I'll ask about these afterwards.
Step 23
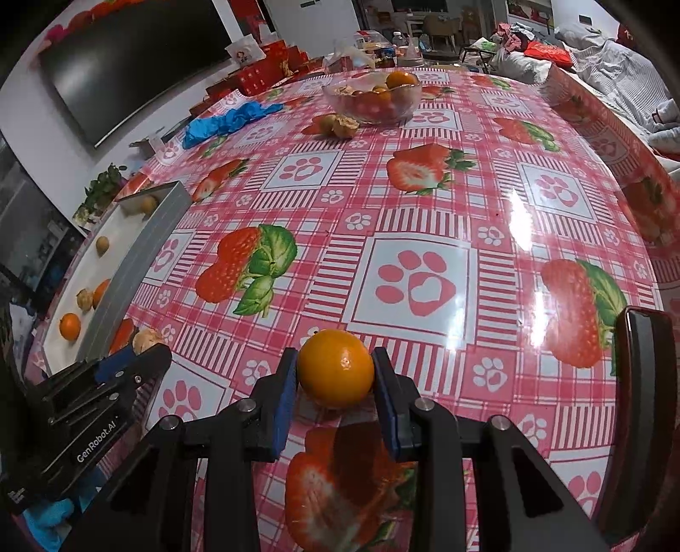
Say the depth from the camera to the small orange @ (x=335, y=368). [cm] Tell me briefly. Maybe 9.5 centimeters.
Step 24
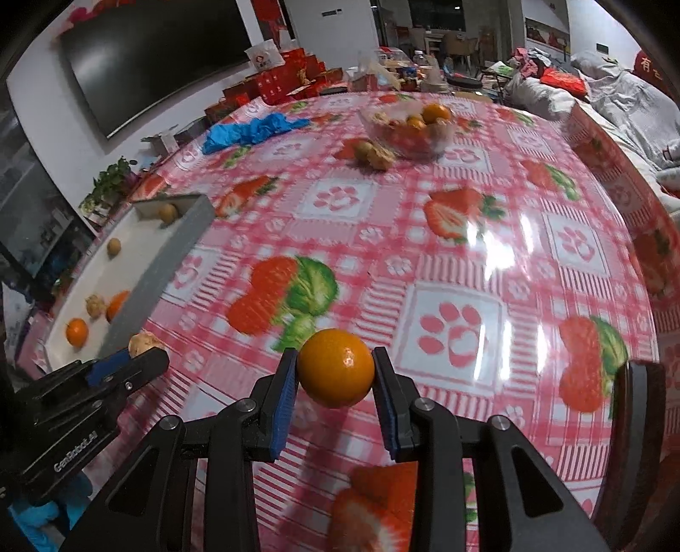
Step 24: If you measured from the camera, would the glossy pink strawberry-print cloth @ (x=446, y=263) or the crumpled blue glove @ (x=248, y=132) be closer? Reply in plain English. The glossy pink strawberry-print cloth, by the look of it.
